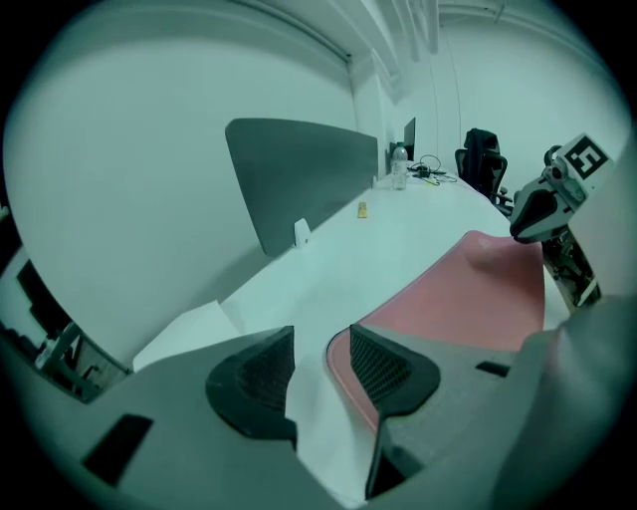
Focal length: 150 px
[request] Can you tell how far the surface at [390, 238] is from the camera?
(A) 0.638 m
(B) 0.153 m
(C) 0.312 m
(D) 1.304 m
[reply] C
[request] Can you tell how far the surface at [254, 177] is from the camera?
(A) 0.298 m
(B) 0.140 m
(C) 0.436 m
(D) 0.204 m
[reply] D
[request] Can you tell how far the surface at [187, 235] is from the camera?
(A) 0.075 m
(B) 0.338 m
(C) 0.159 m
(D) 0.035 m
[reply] B
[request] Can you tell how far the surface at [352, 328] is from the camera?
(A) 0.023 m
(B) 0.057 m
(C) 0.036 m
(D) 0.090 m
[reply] D
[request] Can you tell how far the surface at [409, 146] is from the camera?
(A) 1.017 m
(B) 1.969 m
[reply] A
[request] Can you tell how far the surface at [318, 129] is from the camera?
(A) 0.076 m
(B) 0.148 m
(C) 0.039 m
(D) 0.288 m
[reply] D
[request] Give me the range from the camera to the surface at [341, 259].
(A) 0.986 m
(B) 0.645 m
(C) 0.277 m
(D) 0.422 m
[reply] C
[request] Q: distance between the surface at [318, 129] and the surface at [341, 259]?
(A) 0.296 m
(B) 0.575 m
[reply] A
